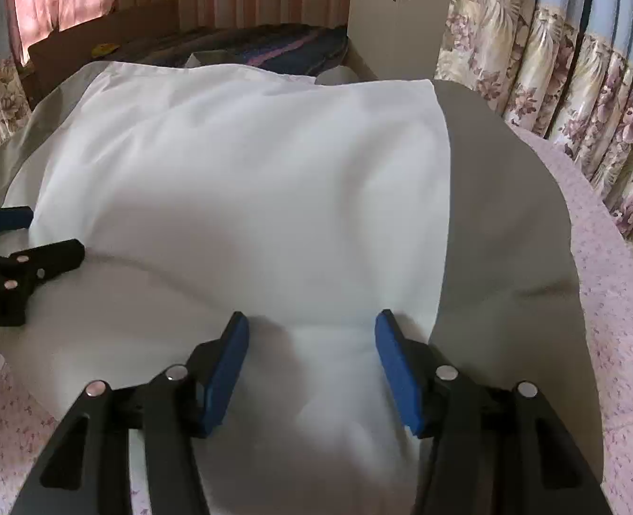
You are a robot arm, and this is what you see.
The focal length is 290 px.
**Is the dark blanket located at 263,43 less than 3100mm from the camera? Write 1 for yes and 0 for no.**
1

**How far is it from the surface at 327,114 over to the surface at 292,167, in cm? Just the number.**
4

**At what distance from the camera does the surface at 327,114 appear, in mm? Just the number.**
150

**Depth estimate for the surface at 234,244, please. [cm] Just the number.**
13

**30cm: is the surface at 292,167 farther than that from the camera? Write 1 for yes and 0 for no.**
0

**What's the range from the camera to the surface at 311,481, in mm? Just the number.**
81

